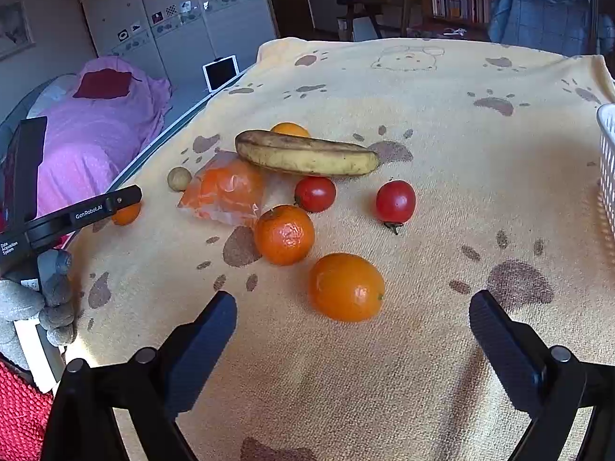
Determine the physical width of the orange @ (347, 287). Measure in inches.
1.5 inches
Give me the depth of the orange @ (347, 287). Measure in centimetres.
13.9 centimetres
